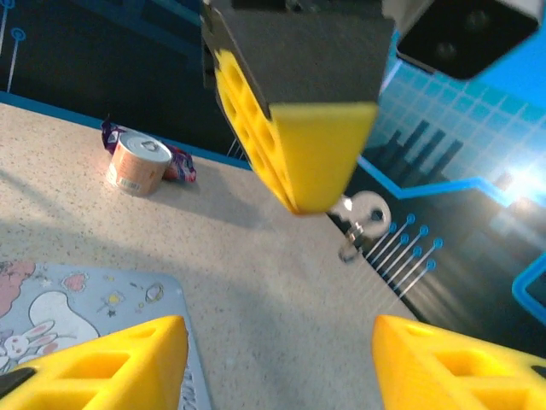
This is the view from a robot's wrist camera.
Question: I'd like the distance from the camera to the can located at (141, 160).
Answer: 0.450 meters

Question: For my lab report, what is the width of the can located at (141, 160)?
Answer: 0.071 meters

